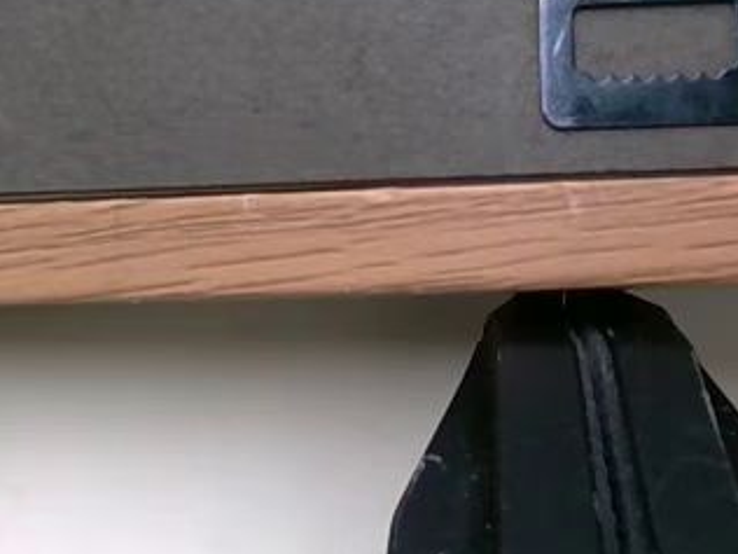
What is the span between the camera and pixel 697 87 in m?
0.08

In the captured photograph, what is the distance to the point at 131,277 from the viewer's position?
0.304 feet

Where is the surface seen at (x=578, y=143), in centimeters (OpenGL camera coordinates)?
(2.0, 1.2, -8.5)

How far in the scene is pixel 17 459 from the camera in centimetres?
12.6

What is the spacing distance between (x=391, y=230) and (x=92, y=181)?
0.03 metres

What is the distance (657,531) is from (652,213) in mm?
31

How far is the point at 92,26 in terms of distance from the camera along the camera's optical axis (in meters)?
0.10

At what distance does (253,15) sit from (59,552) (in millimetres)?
72

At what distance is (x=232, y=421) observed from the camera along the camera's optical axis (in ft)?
0.40

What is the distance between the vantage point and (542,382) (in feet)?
0.24

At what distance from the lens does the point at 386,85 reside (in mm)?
90

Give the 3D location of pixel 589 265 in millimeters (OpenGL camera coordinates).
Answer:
(20, 1, -82)

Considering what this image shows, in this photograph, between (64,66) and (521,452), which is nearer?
(521,452)

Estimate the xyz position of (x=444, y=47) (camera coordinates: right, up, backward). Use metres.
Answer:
(0.007, 0.022, -0.089)

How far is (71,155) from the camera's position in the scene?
96mm

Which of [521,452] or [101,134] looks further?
[101,134]

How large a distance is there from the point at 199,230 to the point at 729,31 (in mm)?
54

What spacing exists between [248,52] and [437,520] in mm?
51

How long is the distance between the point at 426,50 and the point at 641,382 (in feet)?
0.13

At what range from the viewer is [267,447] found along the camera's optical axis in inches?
4.73
